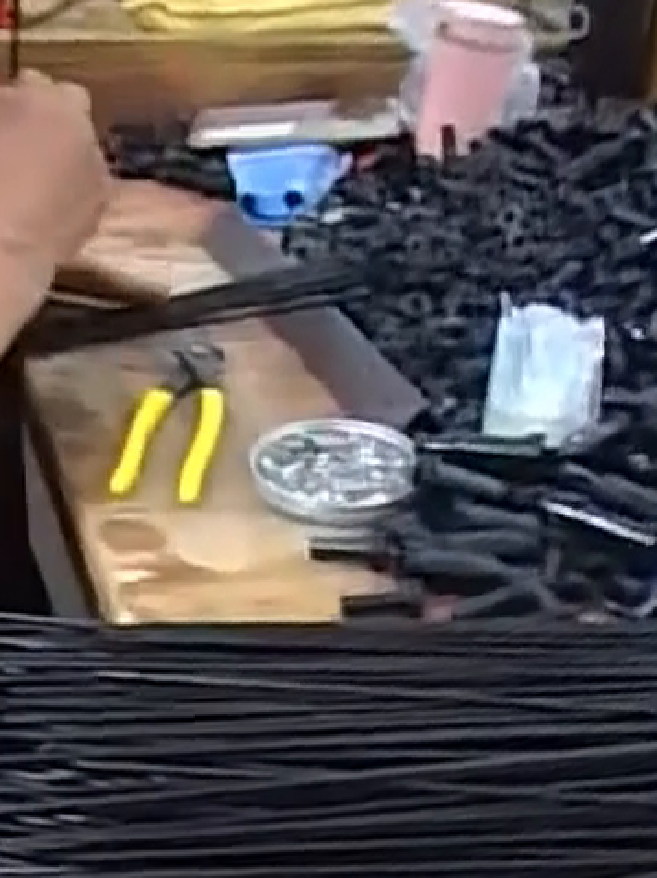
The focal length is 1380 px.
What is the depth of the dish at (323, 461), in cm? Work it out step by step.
Opposite edges: (250, 470), (416, 461)
Physical size across the view ≈ 8.9 cm
Apparent size = √((416 − 250)² + (470 − 461)²) = 166 px
Depth = focal length × physical size ÷ apparent size = 1380 × 8.9 ÷ 166 = 74.0 cm
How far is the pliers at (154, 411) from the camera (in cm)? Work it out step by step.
Opposite edges: (180, 347), (130, 495)
Physical size across the view ≈ 8.7 cm
Apparent size = √((180 − 130)² + (495 − 347)²) = 156 px
Depth = focal length × physical size ÷ apparent size = 1380 × 8.7 ÷ 156 = 77.0 cm
